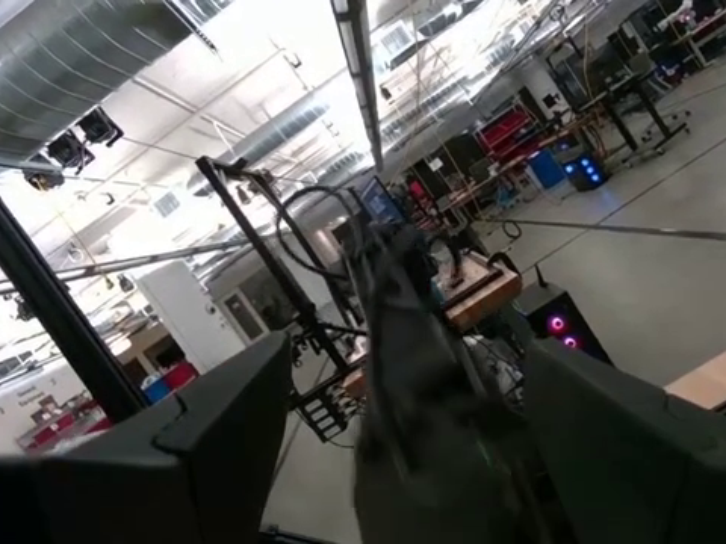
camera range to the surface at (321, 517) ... 279.5 centimeters.
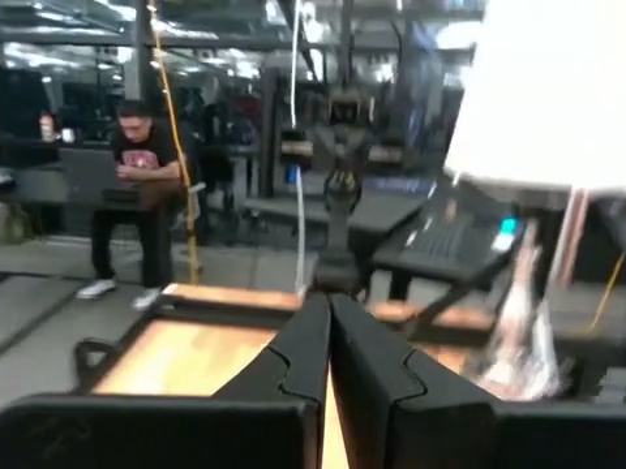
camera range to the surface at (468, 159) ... 58.4 centimeters.
